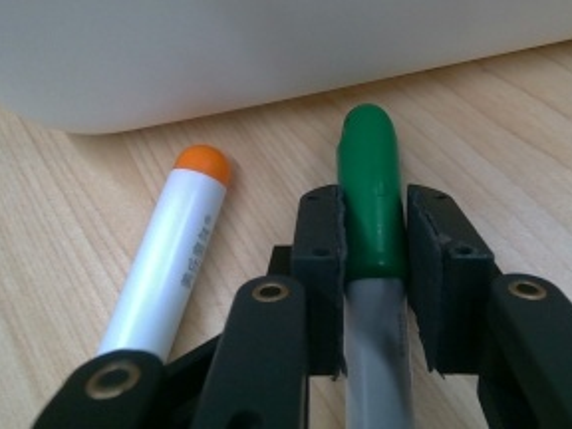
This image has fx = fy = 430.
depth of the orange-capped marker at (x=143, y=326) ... 9.4cm
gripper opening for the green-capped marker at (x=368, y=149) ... 1.3cm
